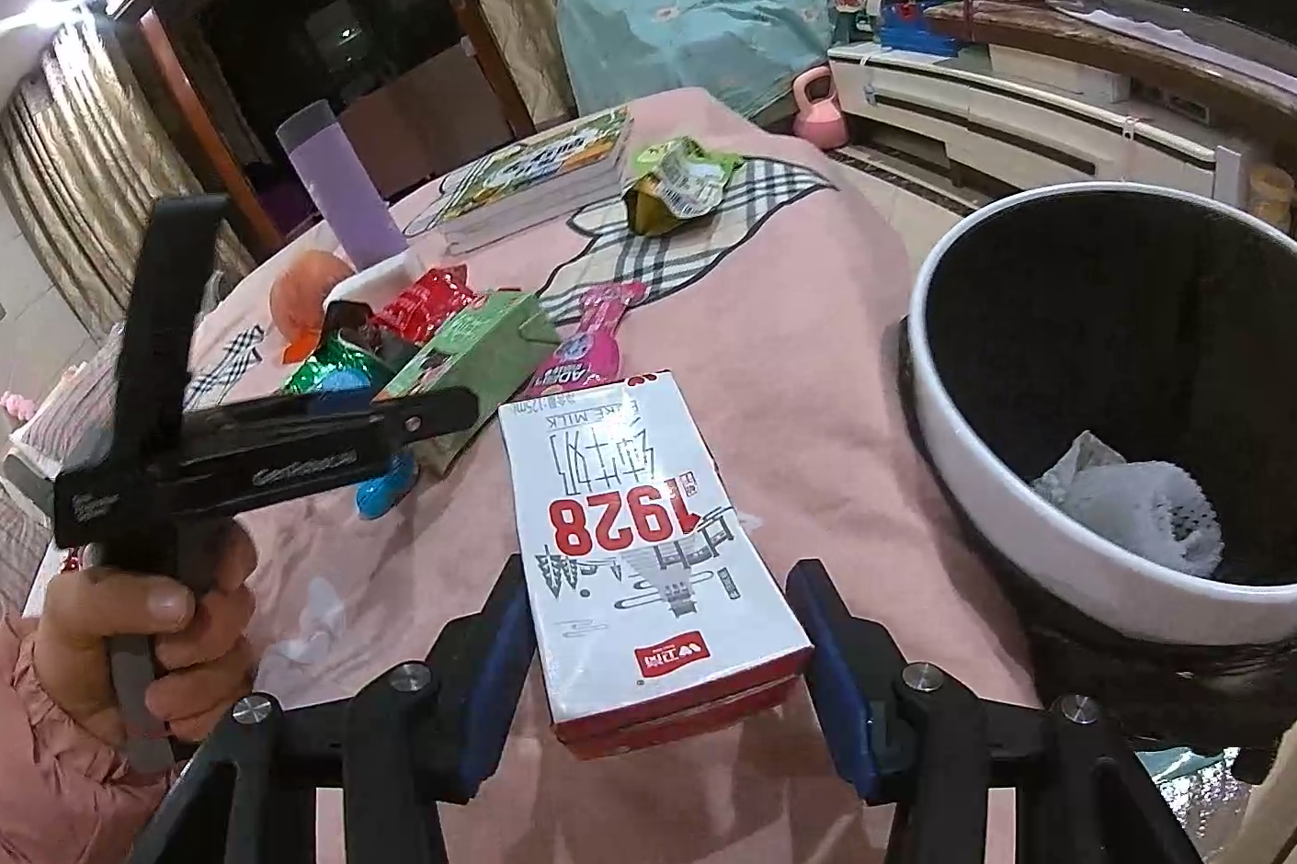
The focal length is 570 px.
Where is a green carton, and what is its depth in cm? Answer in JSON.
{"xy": [493, 345], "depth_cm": 23.1}
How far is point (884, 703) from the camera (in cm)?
7.1
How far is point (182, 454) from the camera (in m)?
0.118
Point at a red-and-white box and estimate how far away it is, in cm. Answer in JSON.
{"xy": [666, 631], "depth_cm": 9.4}
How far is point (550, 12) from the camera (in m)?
1.870
